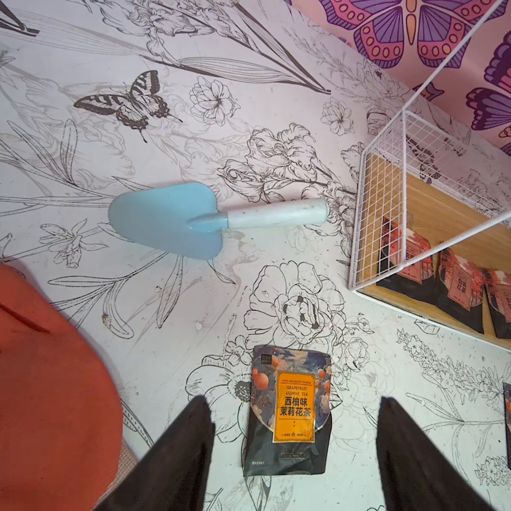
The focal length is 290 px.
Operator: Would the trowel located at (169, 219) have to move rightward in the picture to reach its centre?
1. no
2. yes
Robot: 2
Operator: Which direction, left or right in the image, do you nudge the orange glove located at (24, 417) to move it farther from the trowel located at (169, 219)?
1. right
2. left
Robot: 2
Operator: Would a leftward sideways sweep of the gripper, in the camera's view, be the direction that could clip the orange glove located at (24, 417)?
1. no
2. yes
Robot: 2
